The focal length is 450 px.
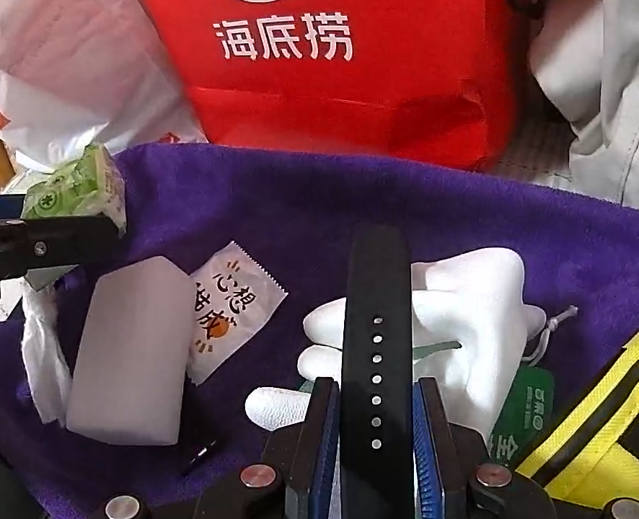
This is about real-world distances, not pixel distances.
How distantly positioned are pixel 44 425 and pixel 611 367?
0.26m

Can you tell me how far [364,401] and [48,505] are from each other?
144 mm

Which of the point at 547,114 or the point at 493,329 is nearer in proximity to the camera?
the point at 493,329

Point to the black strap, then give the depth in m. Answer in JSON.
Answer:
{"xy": [375, 363], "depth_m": 0.126}

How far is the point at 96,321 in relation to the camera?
0.626 feet

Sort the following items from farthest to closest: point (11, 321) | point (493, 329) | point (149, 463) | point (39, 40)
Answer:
point (39, 40) → point (11, 321) → point (149, 463) → point (493, 329)

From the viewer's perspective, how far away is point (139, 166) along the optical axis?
0.28m

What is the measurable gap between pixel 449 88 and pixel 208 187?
154mm

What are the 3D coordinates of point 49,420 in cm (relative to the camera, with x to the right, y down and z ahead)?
(-15.0, 8.4, 19.8)

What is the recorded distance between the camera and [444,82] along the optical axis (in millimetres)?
197

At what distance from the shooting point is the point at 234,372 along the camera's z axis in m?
0.20

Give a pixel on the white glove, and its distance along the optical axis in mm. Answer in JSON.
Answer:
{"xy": [474, 319], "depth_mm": 120}

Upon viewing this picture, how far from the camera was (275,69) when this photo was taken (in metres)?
0.24

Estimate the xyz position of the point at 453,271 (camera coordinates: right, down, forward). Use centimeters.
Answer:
(4.2, 0.4, 13.5)

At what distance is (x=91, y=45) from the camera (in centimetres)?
27.6

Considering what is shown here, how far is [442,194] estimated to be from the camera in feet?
0.68

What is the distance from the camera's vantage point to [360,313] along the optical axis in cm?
13.6

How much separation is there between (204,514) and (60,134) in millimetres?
345

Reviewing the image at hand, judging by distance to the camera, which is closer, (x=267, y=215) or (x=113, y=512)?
(x=113, y=512)
